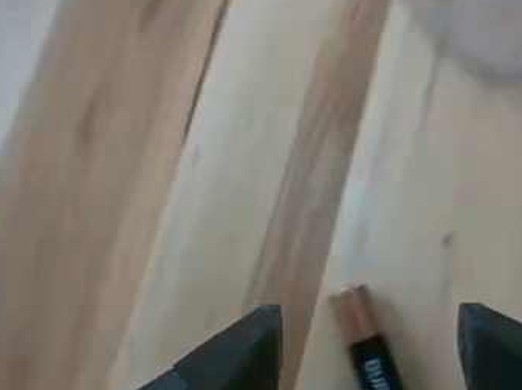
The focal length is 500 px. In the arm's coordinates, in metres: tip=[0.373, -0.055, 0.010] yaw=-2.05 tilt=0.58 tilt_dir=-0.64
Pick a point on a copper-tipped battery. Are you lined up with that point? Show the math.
Copper-tipped battery: at (378, 375)
Where the gripper would land: (365, 332)
Gap right in the picture: about 0.003 m
Gap up in the picture: about -0.010 m
Picture right, in the arm's axes = (cos(yaw), sin(yaw)) = (cos(-2.05), sin(-2.05)) = (-0.461, -0.887)
Picture up, in the arm's axes = (-sin(yaw), cos(yaw)) = (0.887, -0.461)
Move = gap right * picture right + gap up * picture up = 0.003 * (-0.461, -0.887) + (-0.010) * (0.887, -0.461) = (-0.010, 0.002) m
New position = tip + move = (0.373, -0.055) + (-0.010, 0.002) = (0.363, -0.053) m
Length of the move = sqrt((-0.010)^2 + 0.002^2) = 0.010 m
Lined up (within 0.02 m)? 0.010 < 0.02, so yes
